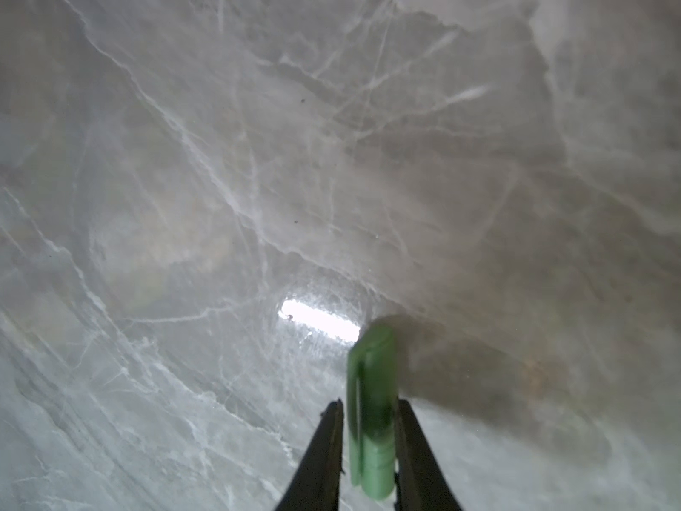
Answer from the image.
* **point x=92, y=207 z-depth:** 12.9 cm
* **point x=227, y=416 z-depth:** 13.4 cm
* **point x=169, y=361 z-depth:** 13.7 cm
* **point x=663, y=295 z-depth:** 7.5 cm
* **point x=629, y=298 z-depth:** 7.8 cm
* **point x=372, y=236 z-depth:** 9.7 cm
